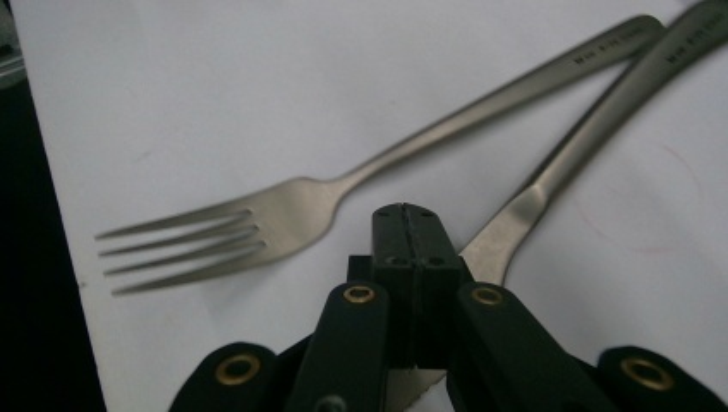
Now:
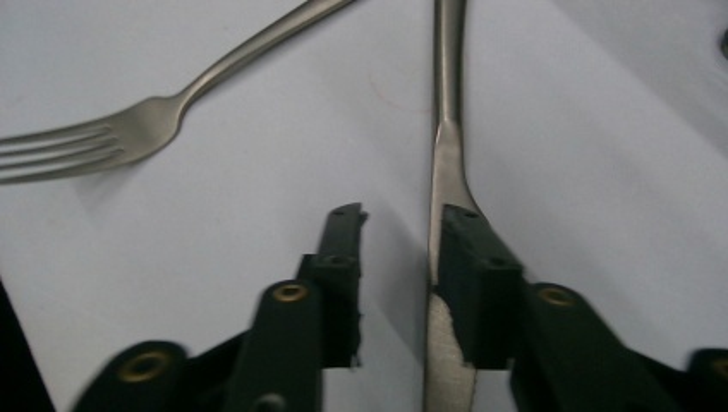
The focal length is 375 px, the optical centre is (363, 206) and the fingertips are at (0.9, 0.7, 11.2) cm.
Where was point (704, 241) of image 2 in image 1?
out of view
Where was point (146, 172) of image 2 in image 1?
[285, 275]
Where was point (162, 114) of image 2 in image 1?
[312, 201]
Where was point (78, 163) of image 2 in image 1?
[212, 261]
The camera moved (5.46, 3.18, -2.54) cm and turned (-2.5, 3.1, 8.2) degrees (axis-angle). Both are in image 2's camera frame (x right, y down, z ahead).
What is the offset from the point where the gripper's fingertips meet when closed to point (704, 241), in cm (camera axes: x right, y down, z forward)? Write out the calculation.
Match in image 1: out of view, so can't triangulate
Depth ≈ 12.0 cm
Right of the camera ≈ 11.1 cm
Down from the camera ≈ 1.1 cm
Offset = (right, down, depth) − fingertips = (11.1, 1.1, 12.0) − (0.9, 0.7, 11.2) = (10.2, 0.4, 0.8) cm
If I closed now, would that point be between the fingertips? no
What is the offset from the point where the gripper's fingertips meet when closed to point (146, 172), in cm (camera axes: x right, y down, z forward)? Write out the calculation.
Match in image 1: (285, 275)
Lens distortion: small
With the camera's turn undone = (285, 275) rotated by (2.5, -3.1, -8.2) degrees = (274, 271)
Shift in x = 274 − 146 = 128 px
Pixels from centre = 274 − 363 = -89 px
Depth = (focal length × move right − pixels from centre × move ahead) ÷ shift = (375 × 5.46 − (-89) × (-2.54)) ÷ 128 = (2047.5 − 226.06) ÷ 128 = 1821.44 ÷ 128 = 14.2 cm
Right of the camera = (x − centre x) × depth ÷ focal length = (146 − 363) × 14.2 ÷ 375 = -8.2 cm
Down from the camera = (y − centre y) × depth ÷ focal length = (172 − 206) × 14.2 ÷ 375 = -1.3 cm
Offset = (right, down, depth) − fingertips = (-8.2, -1.3, 14.2) − (0.9, 0.7, 11.2) = (-9.1, -2.0, 3.0) cm
If I closed now, would that point be between the fingertips? no
